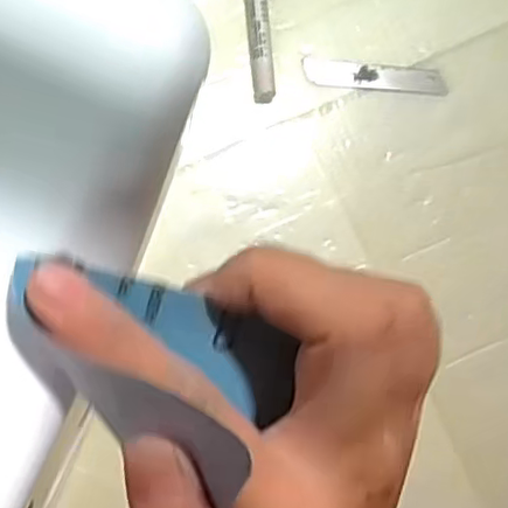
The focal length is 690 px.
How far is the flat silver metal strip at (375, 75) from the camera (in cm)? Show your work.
Opposite edges: (302, 70), (447, 84)
Real span ≈ 10.0 cm
Span in pixels = sqrt((447 - 302)^2 + (84 - 70)^2) = 146 px
Depth = focal length * real span / span in pixels = 690 * 10.0 / 146 = 47.3 cm
